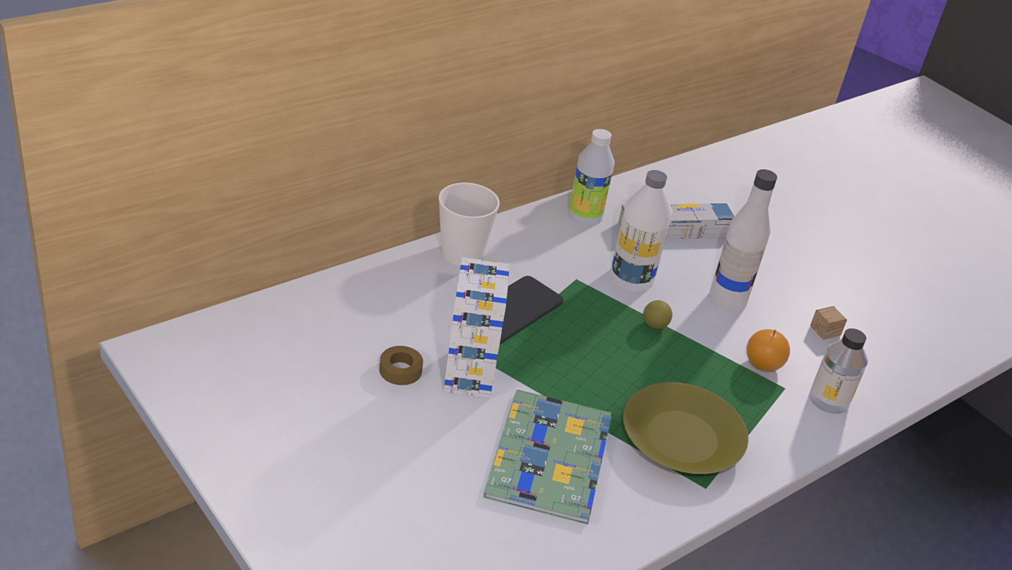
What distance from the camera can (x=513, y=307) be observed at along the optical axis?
173.7 centimetres

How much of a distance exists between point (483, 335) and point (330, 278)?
33.1 centimetres

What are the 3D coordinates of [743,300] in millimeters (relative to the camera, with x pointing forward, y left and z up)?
(1799, -360, -24)

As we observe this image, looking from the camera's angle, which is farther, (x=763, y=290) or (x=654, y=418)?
(x=763, y=290)

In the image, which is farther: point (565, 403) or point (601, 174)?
point (601, 174)

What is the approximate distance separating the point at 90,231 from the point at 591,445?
2.580 ft

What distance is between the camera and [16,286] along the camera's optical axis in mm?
2594

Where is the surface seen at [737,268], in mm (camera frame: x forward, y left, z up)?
(1757, -343, 25)

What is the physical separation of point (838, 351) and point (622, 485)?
0.364m

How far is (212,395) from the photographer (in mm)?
1532

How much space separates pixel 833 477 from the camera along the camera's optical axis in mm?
2458

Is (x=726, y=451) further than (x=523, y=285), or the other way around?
(x=523, y=285)

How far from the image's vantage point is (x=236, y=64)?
1700mm

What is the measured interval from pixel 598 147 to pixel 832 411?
21.38 inches

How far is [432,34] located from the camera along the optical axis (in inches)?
74.59

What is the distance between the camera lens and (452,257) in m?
1.803

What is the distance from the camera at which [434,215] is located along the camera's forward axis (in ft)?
7.036
